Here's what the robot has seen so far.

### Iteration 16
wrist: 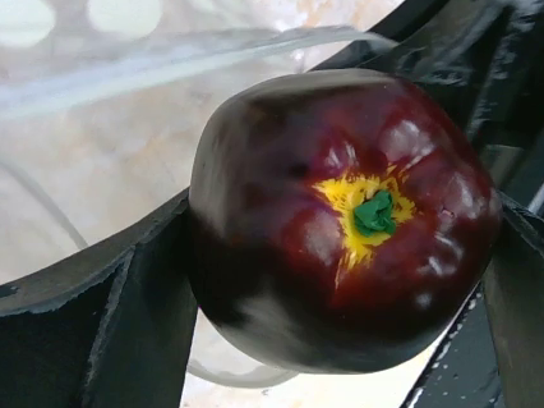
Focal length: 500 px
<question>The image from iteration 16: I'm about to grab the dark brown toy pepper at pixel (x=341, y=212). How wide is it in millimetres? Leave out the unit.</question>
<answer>67</answer>

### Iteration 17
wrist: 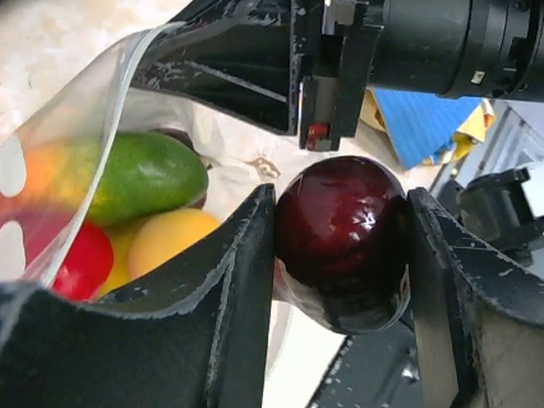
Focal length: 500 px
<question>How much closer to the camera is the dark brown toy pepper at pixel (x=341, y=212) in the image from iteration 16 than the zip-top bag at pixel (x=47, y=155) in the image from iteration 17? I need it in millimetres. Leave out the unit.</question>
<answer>122</answer>
